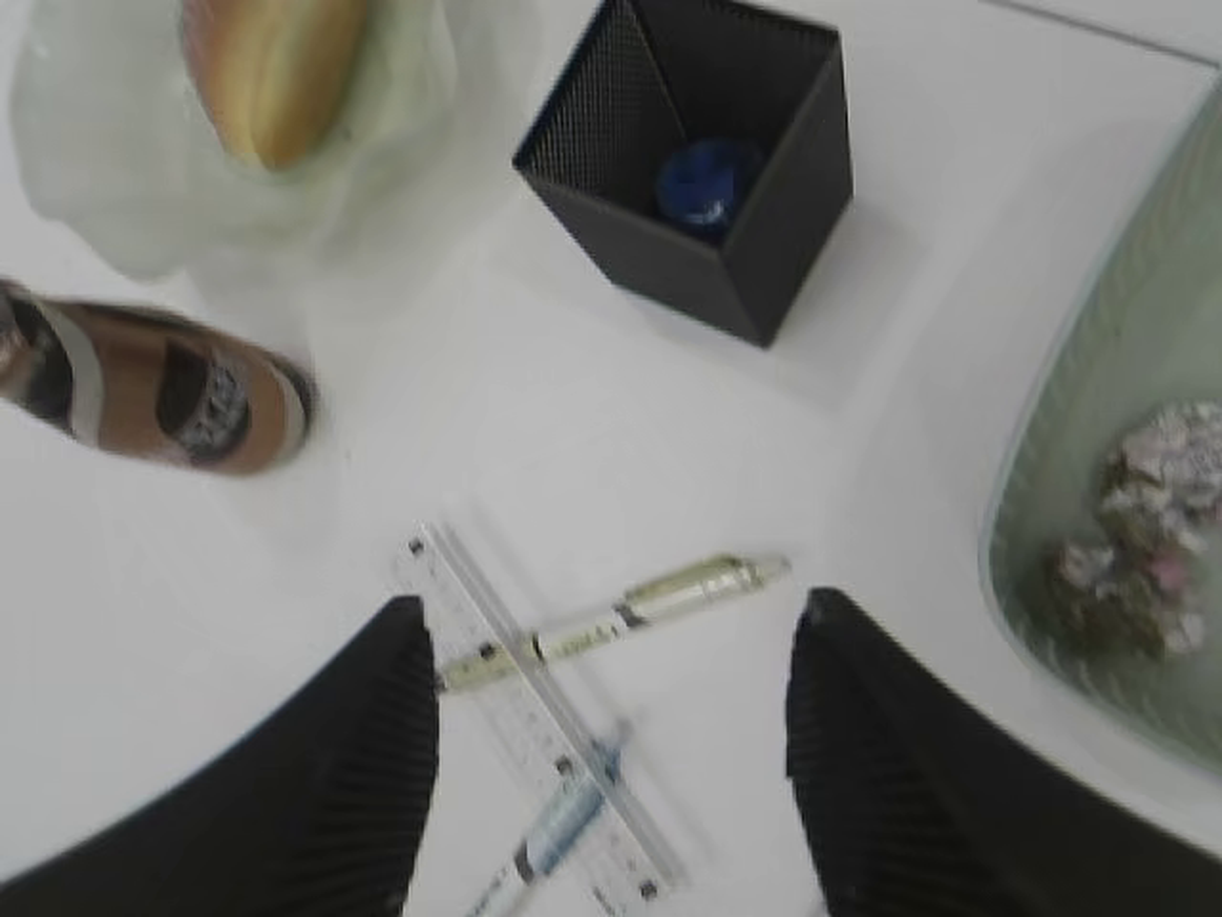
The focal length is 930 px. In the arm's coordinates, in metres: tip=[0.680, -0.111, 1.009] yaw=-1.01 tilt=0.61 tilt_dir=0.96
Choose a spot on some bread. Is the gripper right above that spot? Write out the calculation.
Bread: pixel (279, 67)
Where the gripper would land: (755, 568)
Gap right in the image ≈ -0.187 m
Gap up in the image ≈ 0.201 m
Image right, in the arm's axes = (cos(yaw), sin(yaw)) = (cos(-1.01), sin(-1.01)) = (0.532, -0.847)
Image up, in the arm's axes = (-sin(yaw), cos(yaw)) = (0.847, 0.532)
Move = gap right × image right + gap up × image up = -0.187 × (0.532, -0.847) + 0.201 × (0.847, 0.532) = (0.071, 0.265) m
Target = tip + move = (0.680, -0.111) + (0.071, 0.265) = (0.751, 0.154) m
Length of the move = √(0.071² + 0.265²) = 0.274 m
Lined up (within 0.02 m)? 0.274 ≥ 0.02, so no
